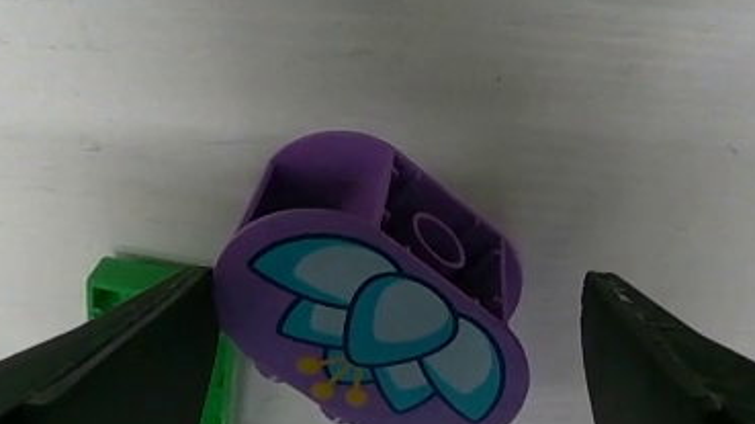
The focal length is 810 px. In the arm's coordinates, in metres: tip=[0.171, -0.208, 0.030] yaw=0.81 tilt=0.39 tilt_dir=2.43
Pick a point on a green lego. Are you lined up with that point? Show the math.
Green lego: at (119, 279)
Where the gripper would land: (395, 286)
Error right in the image ≈ -0.060 m
Error up in the image ≈ -0.010 m
Image right, in the arm's axes = (cos(yaw), sin(yaw)) = (cos(0.81), sin(0.81)) = (0.689, 0.724)
Image up, in the arm's axes = (-sin(yaw), cos(yaw)) = (-0.724, 0.689)
Move = error right × image right + error up × image up = -0.060 × (0.689, 0.724) + (-0.010) × (-0.724, 0.689) = (-0.034, -0.050) m
Target = tip + move = (0.171, -0.208) + (-0.034, -0.050) = (0.137, -0.258) m
Length of the move = √((-0.034)² + (-0.050)²) = 0.060 m
Lined up (within 0.02 m)? 0.060 ≥ 0.02, so no
